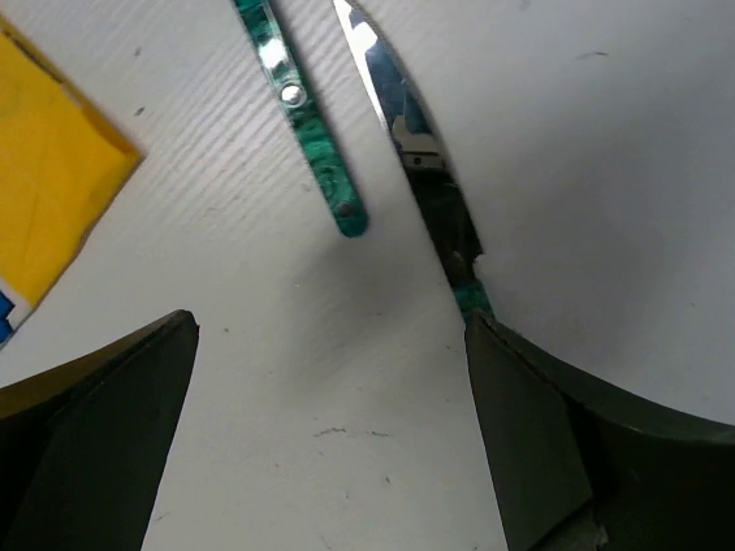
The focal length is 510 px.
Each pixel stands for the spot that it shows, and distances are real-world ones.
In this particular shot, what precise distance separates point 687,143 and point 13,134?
10.34 inches

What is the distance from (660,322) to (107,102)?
0.24 meters

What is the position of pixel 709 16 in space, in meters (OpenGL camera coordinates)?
(0.112, 0.085, -0.168)

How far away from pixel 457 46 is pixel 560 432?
0.462ft

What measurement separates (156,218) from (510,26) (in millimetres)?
156

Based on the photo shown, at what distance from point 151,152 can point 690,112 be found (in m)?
0.20

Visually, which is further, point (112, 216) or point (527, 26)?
point (112, 216)

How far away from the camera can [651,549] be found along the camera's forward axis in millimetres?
66

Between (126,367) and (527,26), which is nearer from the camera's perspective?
(126,367)

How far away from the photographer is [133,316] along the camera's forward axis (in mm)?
229

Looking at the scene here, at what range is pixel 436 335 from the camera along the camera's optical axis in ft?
0.71

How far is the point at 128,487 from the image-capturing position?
0.350 feet

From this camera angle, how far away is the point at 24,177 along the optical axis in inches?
8.32

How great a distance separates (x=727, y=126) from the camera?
17.8 cm

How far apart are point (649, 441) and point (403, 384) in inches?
6.51

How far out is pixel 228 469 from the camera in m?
0.25

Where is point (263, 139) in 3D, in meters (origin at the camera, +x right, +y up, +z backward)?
(-0.041, 0.053, -0.197)

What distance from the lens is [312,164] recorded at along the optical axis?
0.623ft

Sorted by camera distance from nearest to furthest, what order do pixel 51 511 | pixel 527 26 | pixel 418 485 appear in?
pixel 51 511
pixel 527 26
pixel 418 485

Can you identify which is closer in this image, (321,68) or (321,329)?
(321,68)

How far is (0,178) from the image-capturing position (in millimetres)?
213

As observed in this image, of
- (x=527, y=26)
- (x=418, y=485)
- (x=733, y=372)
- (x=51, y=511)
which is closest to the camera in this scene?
(x=51, y=511)

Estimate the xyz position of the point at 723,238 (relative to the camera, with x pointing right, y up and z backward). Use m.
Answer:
(0.131, 0.014, -0.190)
